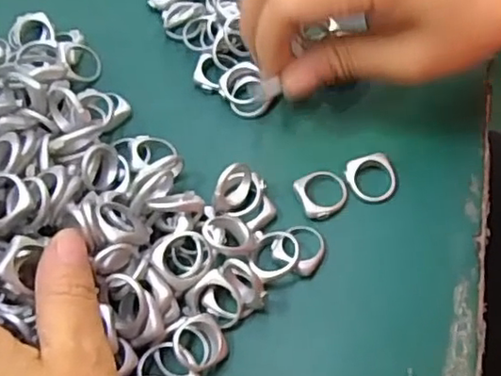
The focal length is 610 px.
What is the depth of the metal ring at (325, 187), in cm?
27.0
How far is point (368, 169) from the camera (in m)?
0.272
